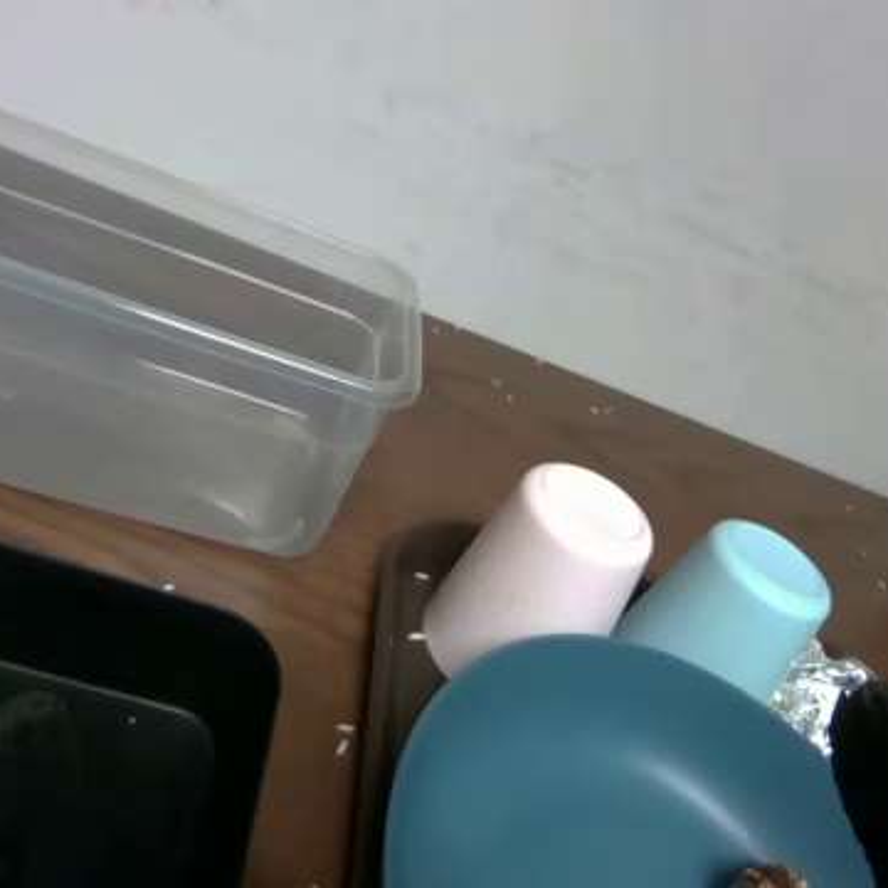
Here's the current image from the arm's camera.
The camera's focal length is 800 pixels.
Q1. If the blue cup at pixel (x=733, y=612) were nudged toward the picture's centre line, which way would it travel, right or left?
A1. left

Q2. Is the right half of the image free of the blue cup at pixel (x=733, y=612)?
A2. no

